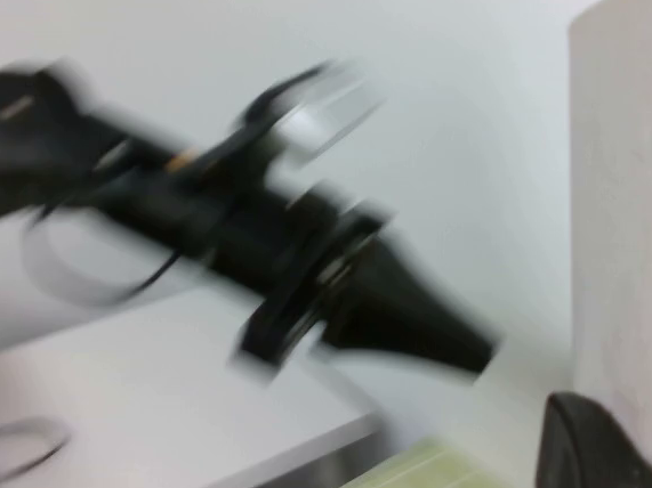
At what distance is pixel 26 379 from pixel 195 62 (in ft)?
1.902

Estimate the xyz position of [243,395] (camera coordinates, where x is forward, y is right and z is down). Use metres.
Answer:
(0.987, -0.118, 0.217)

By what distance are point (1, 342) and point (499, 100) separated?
3.353 feet

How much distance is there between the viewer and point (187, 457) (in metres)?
0.880

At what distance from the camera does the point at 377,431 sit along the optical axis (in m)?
0.917

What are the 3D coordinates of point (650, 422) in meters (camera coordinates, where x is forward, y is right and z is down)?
(0.097, 0.045, 0.025)

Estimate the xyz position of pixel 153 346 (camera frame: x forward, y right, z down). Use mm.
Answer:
(1150, -288, 171)

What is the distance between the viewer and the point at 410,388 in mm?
918

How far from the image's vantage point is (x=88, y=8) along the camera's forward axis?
947 millimetres

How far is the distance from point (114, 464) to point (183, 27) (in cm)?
57.6

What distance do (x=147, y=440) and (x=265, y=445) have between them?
0.166m

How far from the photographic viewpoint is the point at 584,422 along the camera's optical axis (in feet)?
0.329

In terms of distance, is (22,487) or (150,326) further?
(150,326)

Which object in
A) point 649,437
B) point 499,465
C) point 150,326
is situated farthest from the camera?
point 150,326

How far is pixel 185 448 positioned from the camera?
0.897 m

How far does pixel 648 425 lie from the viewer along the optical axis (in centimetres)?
9.7

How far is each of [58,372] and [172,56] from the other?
1.774 feet

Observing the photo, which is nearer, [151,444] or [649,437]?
[649,437]

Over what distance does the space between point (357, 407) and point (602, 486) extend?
2.799 ft

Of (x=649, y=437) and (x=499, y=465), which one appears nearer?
(x=649, y=437)

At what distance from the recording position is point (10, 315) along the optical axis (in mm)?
1262

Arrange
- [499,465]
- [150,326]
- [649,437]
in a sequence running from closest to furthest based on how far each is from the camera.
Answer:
[649,437] < [499,465] < [150,326]

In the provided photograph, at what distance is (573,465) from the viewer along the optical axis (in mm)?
95
